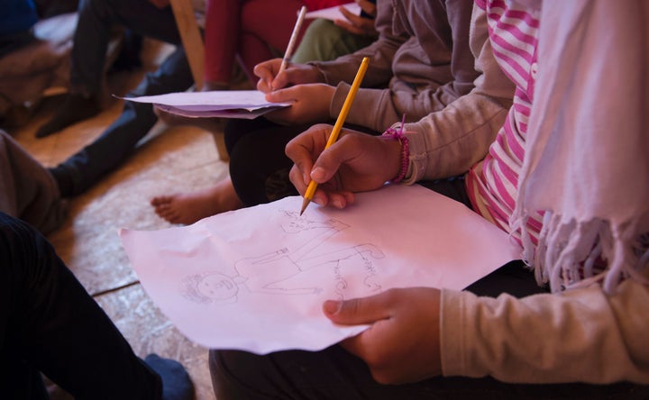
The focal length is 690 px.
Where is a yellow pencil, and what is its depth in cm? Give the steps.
Position in the image: (338, 125)
Edges: (300, 213), (367, 59)
Size in the image = √((367 − 300)² + (213 − 59)²) = 168 px
Physical size ≈ 13.5 cm
Distance from the camera = focal length × physical size ÷ size in the image = 690 × 13.5 ÷ 168 = 55.4 cm
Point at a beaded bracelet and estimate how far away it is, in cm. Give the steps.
Position in the image: (404, 149)
Edges: (402, 179), (404, 114)
Size in the image = √((404 − 402)² + (179 − 114)²) = 65 px
Physical size ≈ 5.5 cm
Distance from the camera = focal length × physical size ÷ size in the image = 690 × 5.5 ÷ 65 = 58.4 cm
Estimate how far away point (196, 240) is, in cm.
52.6
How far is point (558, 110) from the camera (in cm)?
42.5
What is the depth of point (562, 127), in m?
0.427
